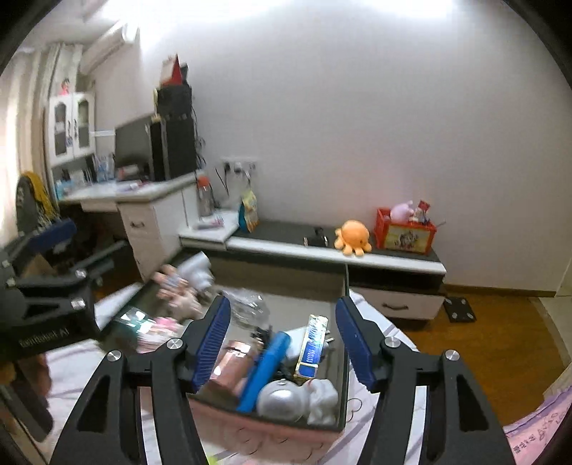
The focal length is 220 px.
1. How far apart, point to point, are the blue comb located at [264, 372] and the storage box located at [286, 305], in cm? Roughly is fine. Answer in JSON.
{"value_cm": 14}
2. Could you check if the blue comb located at [264, 372] is closer to the camera than 10 centimetres? Answer in JSON.
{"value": false}
3. Camera-to-point at [247, 196] range, in cm? Roughly is fine. Answer in JSON.
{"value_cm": 124}
4. Report the depth value at the storage box located at [286, 305]. [cm] Roughly is fine. Answer in JSON.
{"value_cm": 32}
5. How far from the camera would you say the point at [321, 243] is, in cm? Roughly is fine. Answer in JSON.
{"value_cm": 109}
6. How far does the silver ball located at [282, 398] lie from the point of view of this shot, in cm? Roughly is fine. Answer in JSON.
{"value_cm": 16}
7. How much more remote from the camera is the point at [174, 251] than the point at [384, 263], in cm? Roughly is fine. Answer in JSON.
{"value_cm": 17}
8. Please compare the point at [356, 425] and the point at [317, 64] and say which is nearer to the camera. Answer in JSON.
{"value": "point at [356, 425]"}
